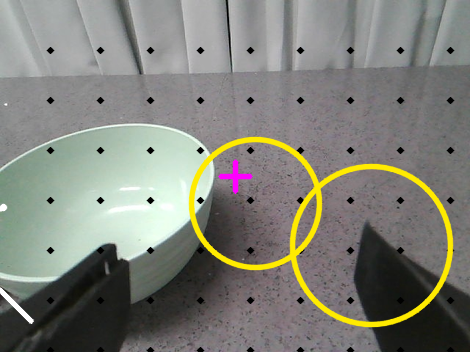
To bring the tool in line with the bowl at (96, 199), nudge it left.
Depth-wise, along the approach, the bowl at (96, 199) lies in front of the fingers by 25.4cm.
